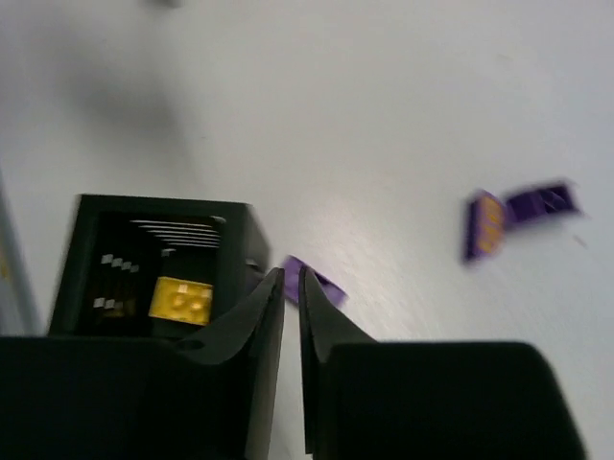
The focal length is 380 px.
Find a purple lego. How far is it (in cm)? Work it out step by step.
Position in the image: (531, 205)
Edge pixels: (536, 187), (543, 216)
Apparent span = sqrt((543 - 536)^2 + (216 - 187)^2) = 30 px
Physical span ≈ 2.6 cm
Depth = focal length * physical span / apparent span = 380 * 2.6 / 30 = 32.9 cm
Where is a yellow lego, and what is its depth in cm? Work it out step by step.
Position in the image: (182, 301)
Edge pixels: (178, 320), (185, 279)
Apparent span = sqrt((185 - 178)^2 + (320 - 279)^2) = 42 px
Physical span ≈ 3.1 cm
Depth = focal length * physical span / apparent span = 380 * 3.1 / 42 = 28.0 cm
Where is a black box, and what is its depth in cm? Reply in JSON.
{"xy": [130, 241], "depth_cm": 26.6}
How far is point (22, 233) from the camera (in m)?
0.359
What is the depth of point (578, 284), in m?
0.341
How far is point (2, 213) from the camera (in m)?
0.365
